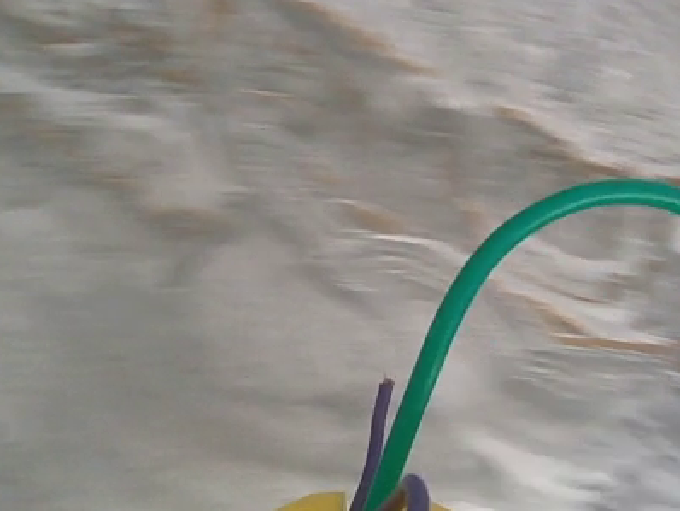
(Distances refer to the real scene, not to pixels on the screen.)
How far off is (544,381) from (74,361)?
101 mm

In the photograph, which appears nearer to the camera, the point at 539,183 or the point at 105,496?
the point at 105,496

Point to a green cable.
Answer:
(545, 214)

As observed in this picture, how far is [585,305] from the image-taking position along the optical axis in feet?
0.519

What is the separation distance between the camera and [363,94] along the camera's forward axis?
146 mm

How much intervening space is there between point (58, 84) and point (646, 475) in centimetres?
15.7

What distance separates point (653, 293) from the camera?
0.164 meters

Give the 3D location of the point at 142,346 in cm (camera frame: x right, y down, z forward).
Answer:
(-3.8, 1.7, 12.8)

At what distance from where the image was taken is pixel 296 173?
0.460 ft

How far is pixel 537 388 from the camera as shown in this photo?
6.01 inches

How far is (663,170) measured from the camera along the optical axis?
6.64 inches

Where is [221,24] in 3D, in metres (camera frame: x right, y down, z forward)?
(-0.024, -0.047, 0.138)

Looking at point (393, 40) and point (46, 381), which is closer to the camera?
point (46, 381)

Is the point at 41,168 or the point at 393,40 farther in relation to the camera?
the point at 393,40

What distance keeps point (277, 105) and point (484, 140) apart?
0.048 meters

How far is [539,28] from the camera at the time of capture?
161mm

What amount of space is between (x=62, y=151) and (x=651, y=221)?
0.447 ft

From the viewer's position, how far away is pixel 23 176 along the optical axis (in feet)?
0.408
